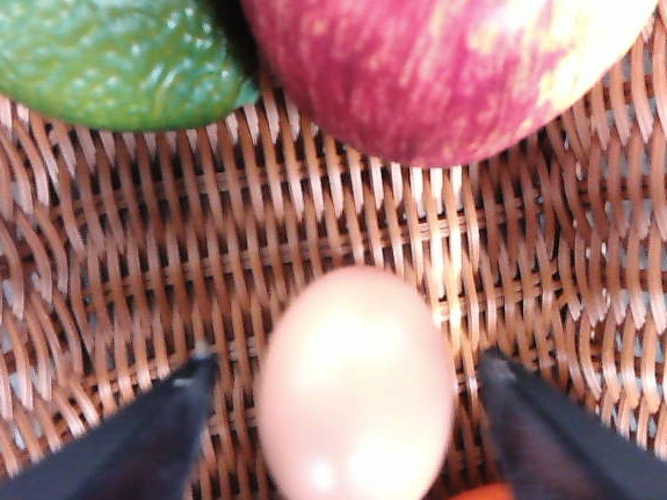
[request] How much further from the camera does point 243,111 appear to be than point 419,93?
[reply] 2.4 inches
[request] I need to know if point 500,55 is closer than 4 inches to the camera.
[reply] Yes
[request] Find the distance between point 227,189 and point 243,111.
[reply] 0.8 inches
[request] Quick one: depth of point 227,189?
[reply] 5.4 inches
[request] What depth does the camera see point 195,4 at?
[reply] 3.6 inches
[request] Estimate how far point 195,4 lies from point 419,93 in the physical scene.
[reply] 1.8 inches
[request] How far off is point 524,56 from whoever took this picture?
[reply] 2.7 inches
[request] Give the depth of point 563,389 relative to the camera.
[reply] 5.6 inches
